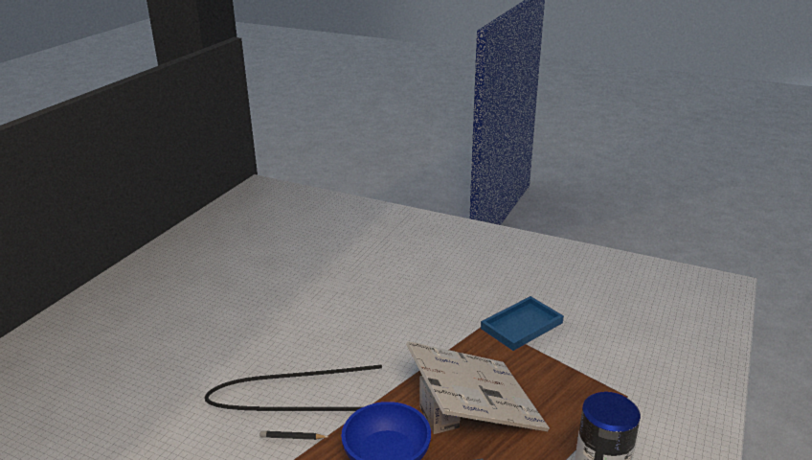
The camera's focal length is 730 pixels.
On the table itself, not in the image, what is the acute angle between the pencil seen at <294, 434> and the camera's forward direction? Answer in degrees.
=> 86
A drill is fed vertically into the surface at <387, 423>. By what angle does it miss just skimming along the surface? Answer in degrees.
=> 45
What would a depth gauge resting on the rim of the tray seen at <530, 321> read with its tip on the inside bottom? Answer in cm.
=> 0.9
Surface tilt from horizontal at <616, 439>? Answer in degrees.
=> 90
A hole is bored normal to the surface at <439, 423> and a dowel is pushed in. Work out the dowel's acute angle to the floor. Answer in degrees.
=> 0
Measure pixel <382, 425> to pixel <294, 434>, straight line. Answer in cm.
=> 11.9
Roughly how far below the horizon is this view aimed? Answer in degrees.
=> 29
